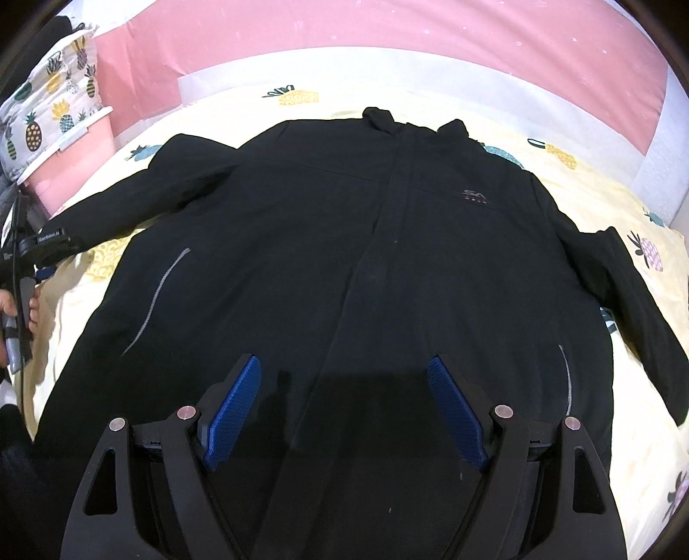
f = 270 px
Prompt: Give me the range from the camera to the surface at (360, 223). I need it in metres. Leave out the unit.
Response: 0.250

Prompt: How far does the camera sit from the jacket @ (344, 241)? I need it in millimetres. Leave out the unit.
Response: 231

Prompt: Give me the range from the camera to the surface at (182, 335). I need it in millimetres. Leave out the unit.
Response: 168

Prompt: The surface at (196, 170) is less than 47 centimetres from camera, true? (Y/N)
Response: Y

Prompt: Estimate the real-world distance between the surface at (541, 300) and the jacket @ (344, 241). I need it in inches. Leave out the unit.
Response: 7.5

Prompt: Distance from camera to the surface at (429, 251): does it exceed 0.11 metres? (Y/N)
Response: Y

